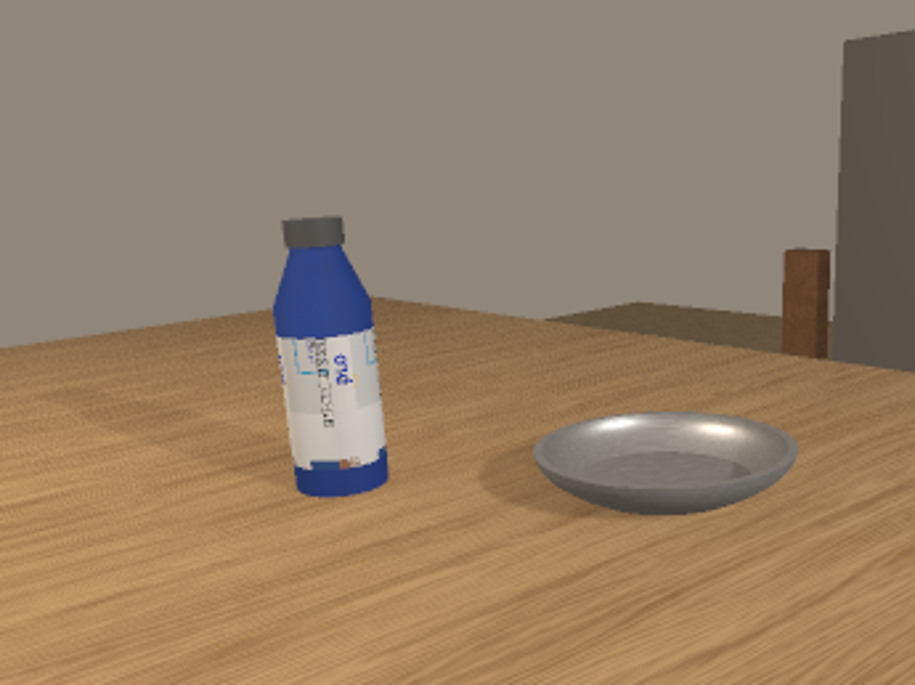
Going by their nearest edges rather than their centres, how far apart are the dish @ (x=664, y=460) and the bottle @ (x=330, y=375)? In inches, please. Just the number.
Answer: 3
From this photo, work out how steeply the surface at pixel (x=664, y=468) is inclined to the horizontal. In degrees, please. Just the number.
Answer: 0
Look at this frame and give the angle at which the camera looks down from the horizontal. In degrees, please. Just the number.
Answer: 10
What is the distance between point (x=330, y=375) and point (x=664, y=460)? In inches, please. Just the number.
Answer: 7
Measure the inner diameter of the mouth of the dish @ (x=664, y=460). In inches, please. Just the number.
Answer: 5
